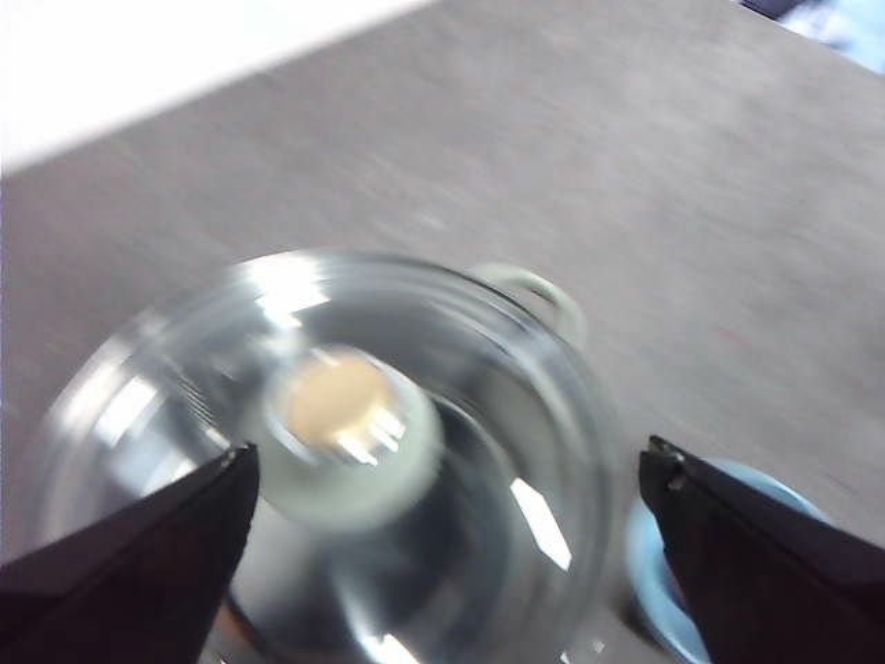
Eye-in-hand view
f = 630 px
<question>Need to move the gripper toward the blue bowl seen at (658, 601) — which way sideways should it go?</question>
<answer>right</answer>
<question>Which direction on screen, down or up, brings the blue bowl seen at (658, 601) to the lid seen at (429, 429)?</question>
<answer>up</answer>
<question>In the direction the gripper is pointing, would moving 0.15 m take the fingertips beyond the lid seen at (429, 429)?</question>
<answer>yes</answer>
